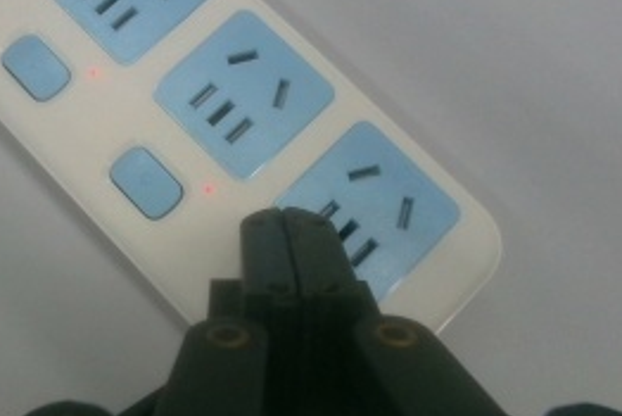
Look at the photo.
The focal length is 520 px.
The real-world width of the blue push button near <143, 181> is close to 11 millimetres.
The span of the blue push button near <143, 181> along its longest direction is 18 millimetres.
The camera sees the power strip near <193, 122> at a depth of 129 millimetres.
